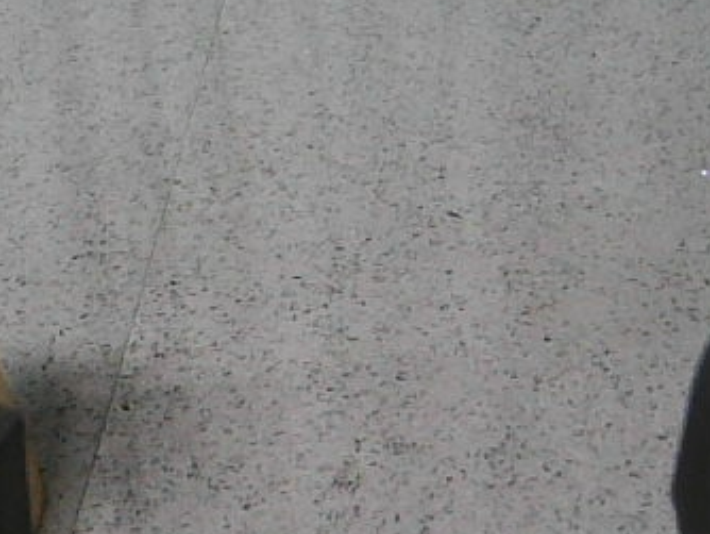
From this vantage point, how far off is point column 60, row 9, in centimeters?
Roughly 57.3 centimeters.
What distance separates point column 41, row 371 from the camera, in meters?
Roughly 0.384 meters.
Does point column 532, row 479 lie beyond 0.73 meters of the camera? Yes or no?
No.
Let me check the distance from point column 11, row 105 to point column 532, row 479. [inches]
Roughly 12.5 inches.
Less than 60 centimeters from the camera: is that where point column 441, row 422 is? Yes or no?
Yes.
